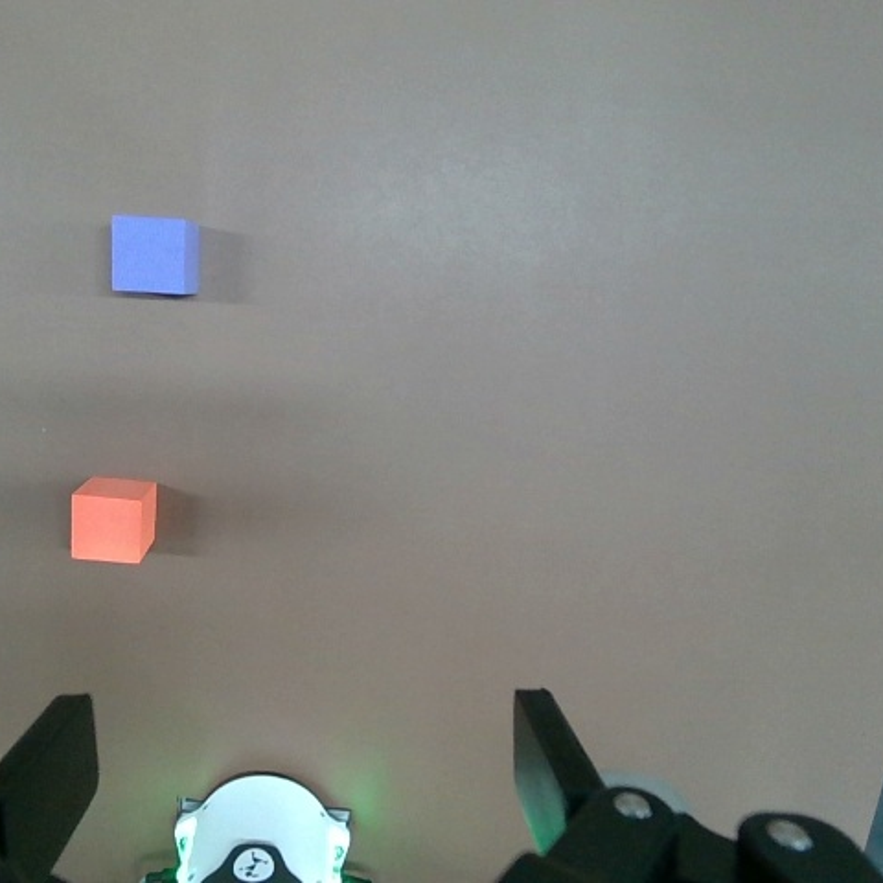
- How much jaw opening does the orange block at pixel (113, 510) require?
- roughly 7.0 centimeters
